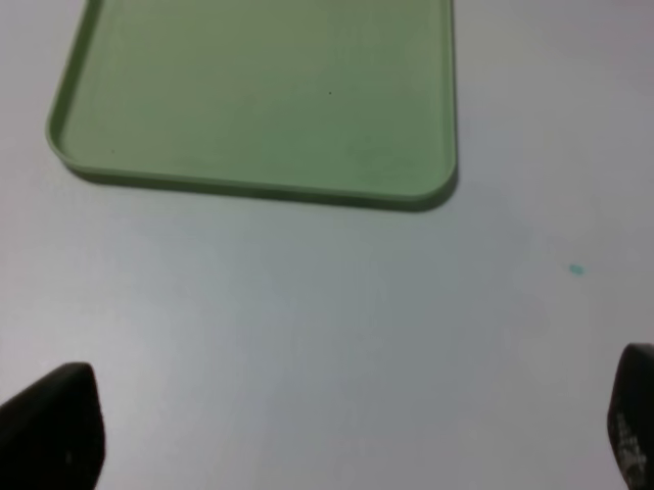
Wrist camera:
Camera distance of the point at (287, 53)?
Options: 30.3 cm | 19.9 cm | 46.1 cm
46.1 cm
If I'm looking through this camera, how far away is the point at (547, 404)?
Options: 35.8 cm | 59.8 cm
35.8 cm
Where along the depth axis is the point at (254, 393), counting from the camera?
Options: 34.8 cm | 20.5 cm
34.8 cm
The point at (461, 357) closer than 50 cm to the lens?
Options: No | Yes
Yes
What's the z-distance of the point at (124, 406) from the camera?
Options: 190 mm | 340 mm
340 mm
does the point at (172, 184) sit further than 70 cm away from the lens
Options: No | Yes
No
